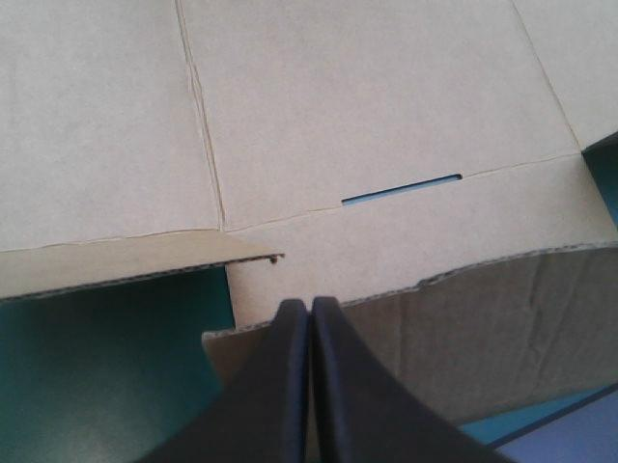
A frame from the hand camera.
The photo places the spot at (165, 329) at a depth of 21.3cm.
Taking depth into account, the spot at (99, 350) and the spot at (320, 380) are 15.2cm apart.
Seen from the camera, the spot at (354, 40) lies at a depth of 26.1cm.
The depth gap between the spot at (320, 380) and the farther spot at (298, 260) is 12.9cm.
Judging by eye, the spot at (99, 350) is 21.1cm from the camera.
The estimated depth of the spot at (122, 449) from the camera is 19.9cm.
